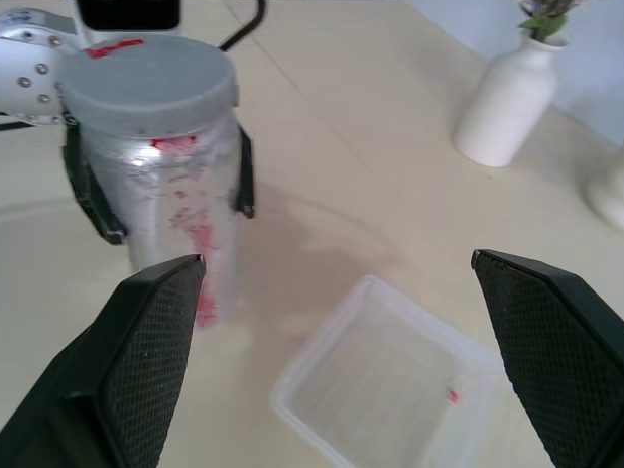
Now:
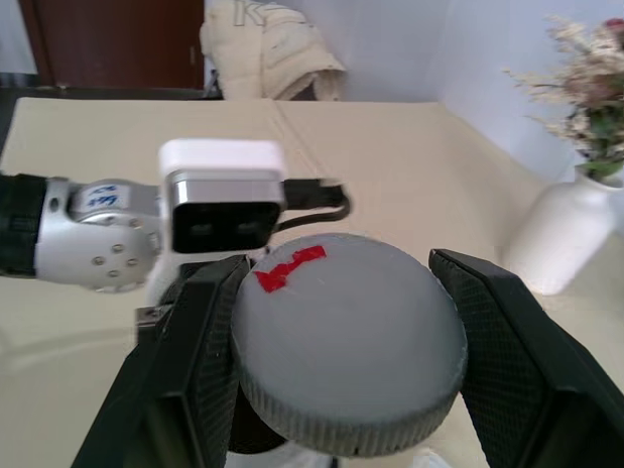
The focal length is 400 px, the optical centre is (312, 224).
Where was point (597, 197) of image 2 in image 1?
[541, 58]
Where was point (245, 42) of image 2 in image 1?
out of view
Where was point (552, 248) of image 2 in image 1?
[498, 118]
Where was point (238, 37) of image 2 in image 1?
out of view
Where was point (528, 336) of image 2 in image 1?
on the gripper
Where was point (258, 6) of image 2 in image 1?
out of view
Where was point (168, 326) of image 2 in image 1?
on the gripper
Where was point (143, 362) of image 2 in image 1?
on the gripper
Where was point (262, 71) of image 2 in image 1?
out of view
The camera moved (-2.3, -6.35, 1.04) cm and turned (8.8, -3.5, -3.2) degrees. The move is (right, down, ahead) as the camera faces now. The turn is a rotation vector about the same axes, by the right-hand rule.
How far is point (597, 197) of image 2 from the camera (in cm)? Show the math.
In image 1: (541, 58)
Lens distortion: small
Corrected for the turn = (541, 58) rotated by (-8.8, 3.5, 3.2) degrees = (570, 135)
Disparity in y = 135 - 197 = -62 px
Pixels from centre = 135 - 224 = -89 px
Depth = (focal length * move down - pixels from centre * move ahead) / disparity = (400 * (-6.35) - (-89) * 1.04) / (-62) = (-2540 - (-92.56)) / (-62) = -2447.44 / (-62) = 39.5 cm
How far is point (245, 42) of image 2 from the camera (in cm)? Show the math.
In image 1: out of view, so can't triangulate
Estimated depth: about 120.9 cm
